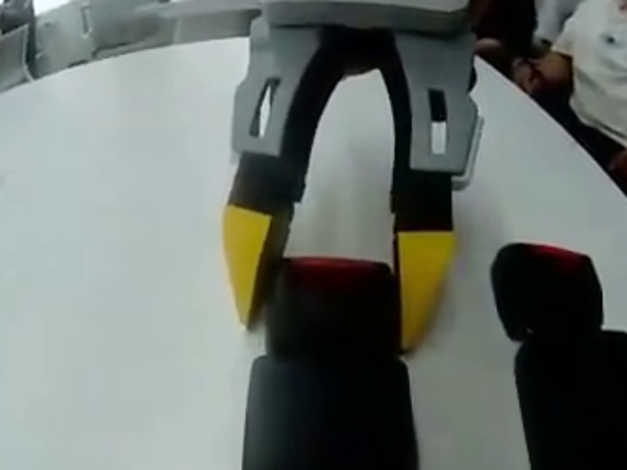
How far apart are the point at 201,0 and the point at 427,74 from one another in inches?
85.13

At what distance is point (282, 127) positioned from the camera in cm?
16.0

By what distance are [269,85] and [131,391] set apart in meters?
0.141

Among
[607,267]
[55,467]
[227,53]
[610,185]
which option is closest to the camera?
[55,467]

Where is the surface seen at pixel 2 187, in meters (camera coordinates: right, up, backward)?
(-0.284, 0.060, -0.289)

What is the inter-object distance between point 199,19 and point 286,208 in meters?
2.286

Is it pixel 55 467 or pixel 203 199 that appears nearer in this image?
pixel 55 467

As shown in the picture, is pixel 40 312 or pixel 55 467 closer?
pixel 55 467

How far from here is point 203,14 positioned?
6.433 feet

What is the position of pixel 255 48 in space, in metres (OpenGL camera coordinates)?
(-0.025, 0.084, -0.163)

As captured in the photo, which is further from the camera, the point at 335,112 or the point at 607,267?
the point at 335,112

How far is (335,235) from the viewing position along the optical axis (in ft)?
0.724

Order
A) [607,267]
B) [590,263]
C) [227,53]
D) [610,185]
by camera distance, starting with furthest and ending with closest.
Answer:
1. [227,53]
2. [610,185]
3. [607,267]
4. [590,263]

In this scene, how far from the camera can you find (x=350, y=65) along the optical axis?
186 mm

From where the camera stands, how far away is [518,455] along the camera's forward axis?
0.123 m

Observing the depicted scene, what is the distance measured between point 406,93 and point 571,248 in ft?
0.517

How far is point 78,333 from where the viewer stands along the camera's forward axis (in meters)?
0.167

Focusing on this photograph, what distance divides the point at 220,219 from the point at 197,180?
5.2cm

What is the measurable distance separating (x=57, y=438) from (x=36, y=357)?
0.049 metres

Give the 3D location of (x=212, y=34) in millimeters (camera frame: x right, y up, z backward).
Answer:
(-563, 1172, -2051)

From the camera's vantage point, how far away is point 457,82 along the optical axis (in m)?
0.147

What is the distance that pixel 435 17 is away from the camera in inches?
5.18

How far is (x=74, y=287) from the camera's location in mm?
191
